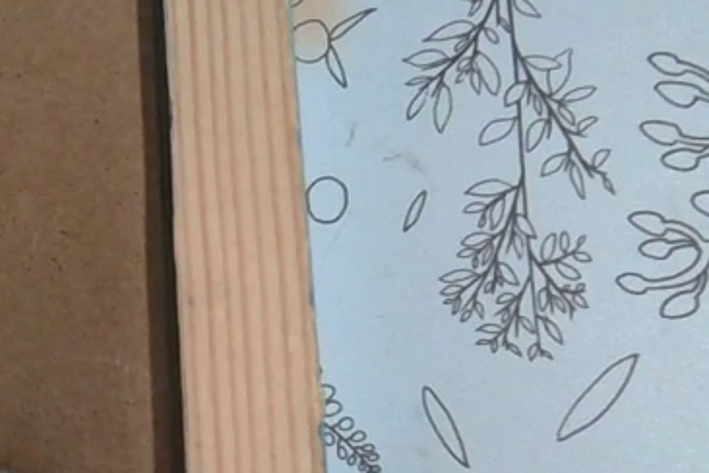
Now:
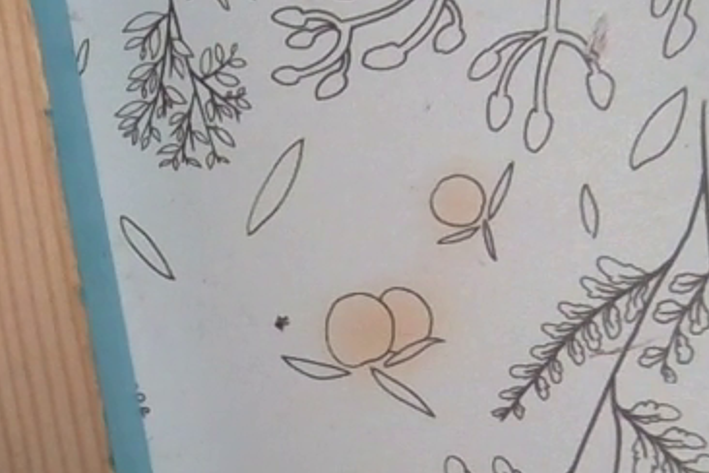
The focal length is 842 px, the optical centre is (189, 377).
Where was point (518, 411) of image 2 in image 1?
out of view
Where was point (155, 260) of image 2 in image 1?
[452, 442]
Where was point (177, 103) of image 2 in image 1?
[508, 283]
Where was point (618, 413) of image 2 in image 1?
out of view
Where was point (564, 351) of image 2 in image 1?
out of view
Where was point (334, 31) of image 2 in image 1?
[694, 249]
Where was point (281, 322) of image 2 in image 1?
out of view
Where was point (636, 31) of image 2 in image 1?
out of view
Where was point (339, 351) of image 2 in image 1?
out of view
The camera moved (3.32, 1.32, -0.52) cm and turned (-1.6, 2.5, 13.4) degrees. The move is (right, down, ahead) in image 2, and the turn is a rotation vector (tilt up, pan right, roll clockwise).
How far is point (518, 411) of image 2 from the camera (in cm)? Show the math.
Match in image 1: out of view, so can't triangulate
Depth by eye: about 10.3 cm
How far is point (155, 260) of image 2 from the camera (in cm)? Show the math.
Match in image 1: (452, 442)
Lens distortion: small
Corrected for the turn = (452, 442) rotated by (1.6, -2.5, -13.4) degrees = (417, 360)
Disparity in x = 417 - 155 = 262 px
Pixels from centre = 417 - 189 = 228 px
Depth = (focal length * move right - pixels from centre * move ahead) / disparity = (842 * 3.32 - 228 * (-0.52)) / 262 = (2795.44 - (-118.56)) / 262 = 2914 / 262 = 11.1 cm
